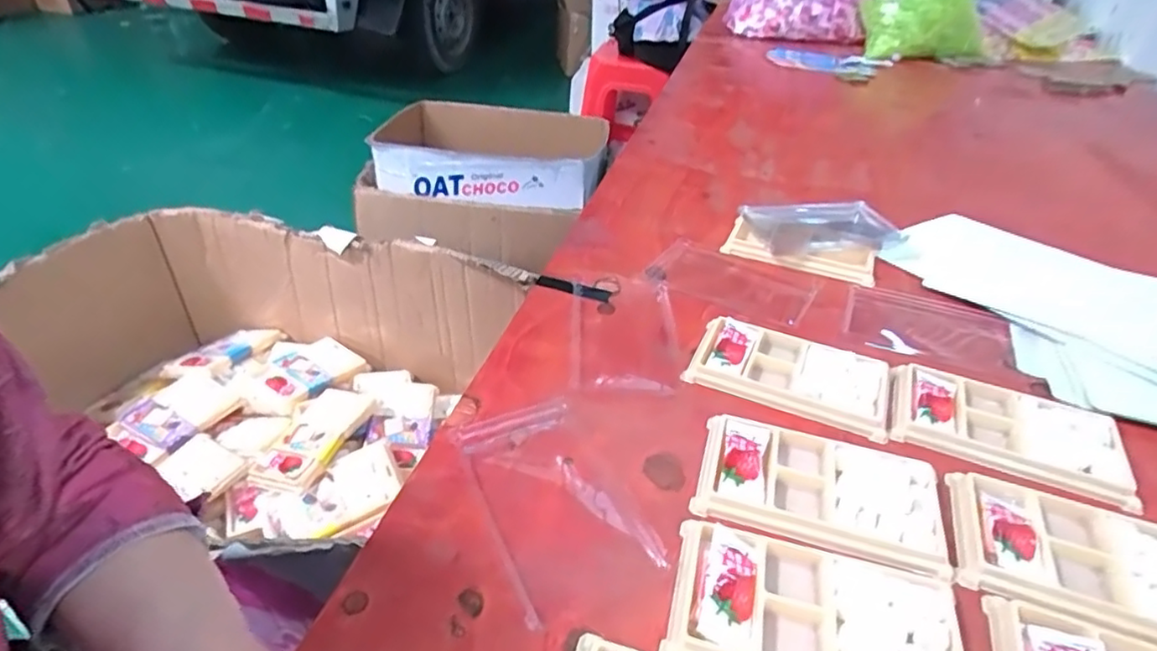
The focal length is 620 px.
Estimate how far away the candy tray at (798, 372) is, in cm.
44.4
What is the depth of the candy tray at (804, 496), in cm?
36.1
